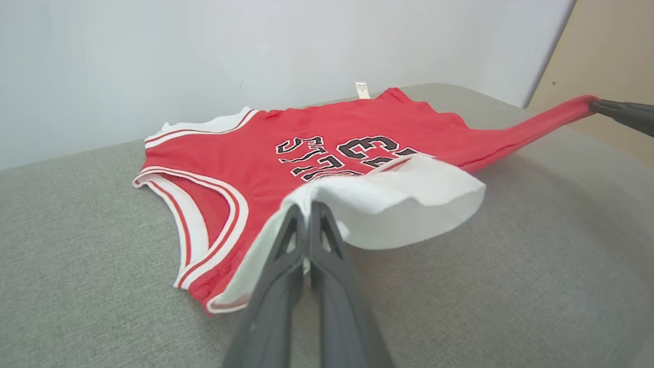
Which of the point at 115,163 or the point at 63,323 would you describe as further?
the point at 115,163

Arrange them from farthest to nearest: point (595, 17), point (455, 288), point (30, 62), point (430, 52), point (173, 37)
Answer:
point (595, 17)
point (430, 52)
point (173, 37)
point (30, 62)
point (455, 288)

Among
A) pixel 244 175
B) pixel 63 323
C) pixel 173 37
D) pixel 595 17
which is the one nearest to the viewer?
pixel 63 323

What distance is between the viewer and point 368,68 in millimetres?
791

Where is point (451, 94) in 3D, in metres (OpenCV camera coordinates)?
(0.253, -0.181, 0.655)

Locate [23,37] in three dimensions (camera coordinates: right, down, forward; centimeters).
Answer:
(-41.4, -20.3, 38.5)

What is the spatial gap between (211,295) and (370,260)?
0.128 meters

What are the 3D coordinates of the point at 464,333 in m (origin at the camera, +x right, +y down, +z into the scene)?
(0.101, 0.110, 0.224)

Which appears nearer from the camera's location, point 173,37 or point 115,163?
point 115,163

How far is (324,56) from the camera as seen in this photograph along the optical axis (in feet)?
2.285

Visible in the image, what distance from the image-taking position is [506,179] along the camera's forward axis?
38.5cm

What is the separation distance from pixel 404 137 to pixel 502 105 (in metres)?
0.302

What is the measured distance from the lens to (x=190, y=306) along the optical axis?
20.1 cm

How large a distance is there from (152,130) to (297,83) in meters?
0.317

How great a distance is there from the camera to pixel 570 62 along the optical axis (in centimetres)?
123.7

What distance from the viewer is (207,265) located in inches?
8.89

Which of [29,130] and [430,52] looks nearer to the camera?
[29,130]

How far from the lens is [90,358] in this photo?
166mm

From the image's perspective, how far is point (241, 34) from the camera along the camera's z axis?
568mm

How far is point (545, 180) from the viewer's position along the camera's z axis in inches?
15.72

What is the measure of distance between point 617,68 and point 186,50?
4.585ft

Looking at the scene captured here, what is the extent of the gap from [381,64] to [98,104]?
63.2 cm

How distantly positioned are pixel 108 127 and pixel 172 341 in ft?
1.515
